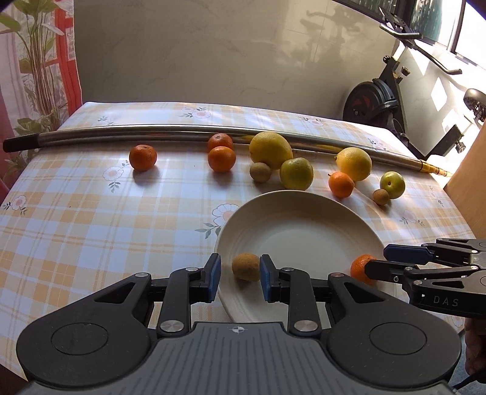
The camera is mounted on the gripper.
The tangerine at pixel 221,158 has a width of 3.9 cm.
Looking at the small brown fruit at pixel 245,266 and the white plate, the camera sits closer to the small brown fruit.
